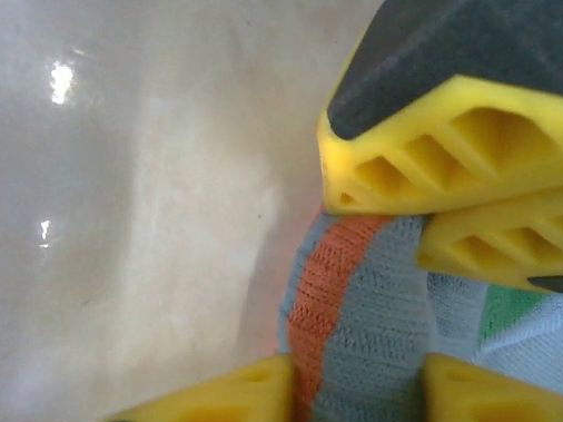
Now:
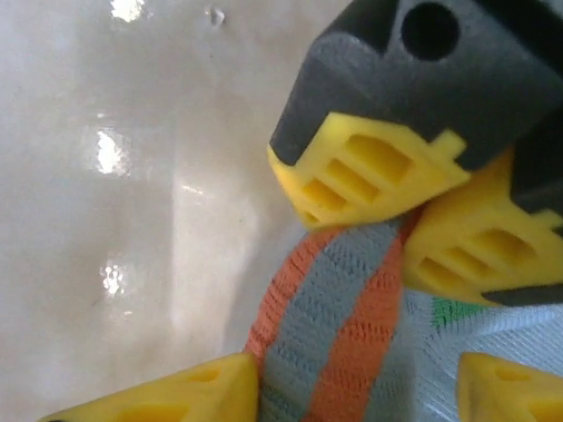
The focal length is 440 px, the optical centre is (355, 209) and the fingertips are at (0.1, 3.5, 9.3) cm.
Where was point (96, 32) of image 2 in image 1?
out of view
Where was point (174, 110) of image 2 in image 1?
[198, 80]
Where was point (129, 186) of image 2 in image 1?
[137, 166]
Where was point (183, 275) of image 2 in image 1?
[189, 273]
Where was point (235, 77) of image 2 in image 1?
[271, 50]
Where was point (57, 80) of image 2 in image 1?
[64, 25]
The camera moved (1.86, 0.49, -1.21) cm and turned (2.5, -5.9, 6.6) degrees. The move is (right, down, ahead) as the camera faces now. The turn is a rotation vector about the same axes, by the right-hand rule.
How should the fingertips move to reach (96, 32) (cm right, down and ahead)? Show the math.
In image 1: out of view, so can't triangulate
Depth ≈ 9.5 cm
Right of the camera = (x - centre x) * depth / focal length = (96 - 355) * 9.5 / 440 = -5.6 cm
Down from the camera = (y - centre y) * depth / focal length = (32 - 209) * 9.5 / 440 = -3.8 cm
Offset = (right, down, depth) - fingertips = (-5.6, -3.8, 9.5) - (0.1, 3.5, 9.3) = (-5.7, -7.3, 0.2) cm
Between the fingers? no
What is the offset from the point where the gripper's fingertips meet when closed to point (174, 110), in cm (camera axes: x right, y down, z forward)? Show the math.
In image 1: (198, 80)
Lens distortion: small
Corrected for the turn = (198, 80) rotated by (-2.5, 5.9, -6.6) degrees = (237, 120)
Shift in x = 237 - 174 = 63 px
Pixels from centre = 237 - 355 = -118 px
Depth = (focal length * move right - pixels from centre * move ahead) / shift = (440 * 1.86 - (-118) * (-1.21)) / 63 = (818.4 - 142.78) / 63 = 675.62 / 63 = 10.7 cm
Right of the camera = (x - centre x) * depth / focal length = (174 - 355) * 10.7 / 440 = -4.4 cm
Down from the camera = (y - centre y) * depth / focal length = (110 - 209) * 10.7 / 440 = -2.4 cm
Offset = (right, down, depth) - fingertips = (-4.4, -2.4, 10.7) - (0.1, 3.5, 9.3) = (-4.5, -5.9, 1.4) cm
Between the fingers? no
